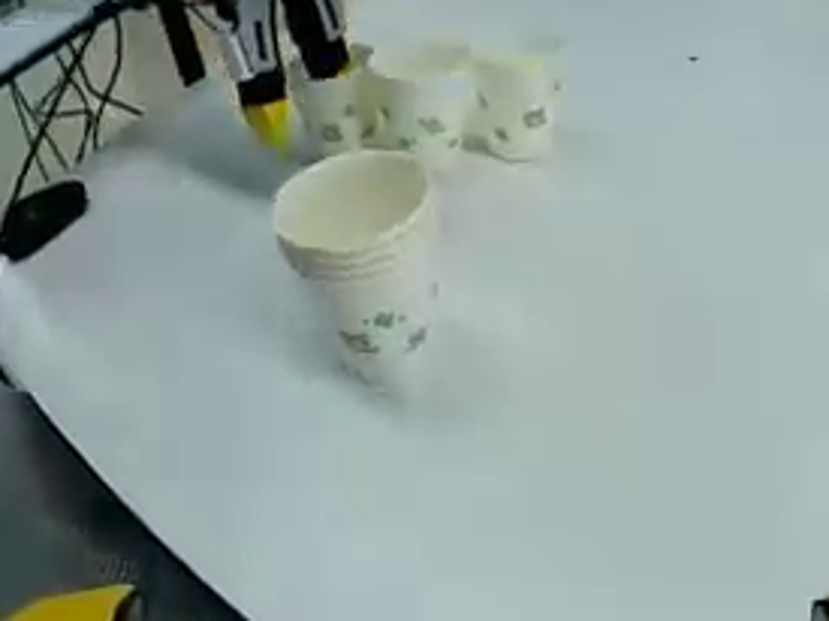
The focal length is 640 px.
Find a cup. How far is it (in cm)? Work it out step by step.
Position in the image: (354, 218)
Endpoints: (329, 161), (421, 345)
Apparent size = √((421 − 329)² + (345 − 161)²) = 206 px
True size ≈ 10.0 cm
Distance = focal length × true size ÷ apparent size = 640 × 10.0 ÷ 206 = 31.1 cm
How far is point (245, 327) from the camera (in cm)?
36.8
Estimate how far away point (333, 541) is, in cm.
26.4
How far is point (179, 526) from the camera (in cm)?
27.1
